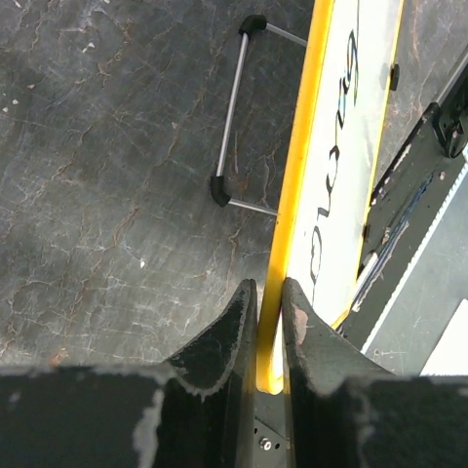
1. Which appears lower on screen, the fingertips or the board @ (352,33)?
The fingertips
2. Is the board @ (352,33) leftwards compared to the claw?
No
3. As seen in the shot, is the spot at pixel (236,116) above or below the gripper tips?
Above
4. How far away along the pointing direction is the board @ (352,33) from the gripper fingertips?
About 0.101 m
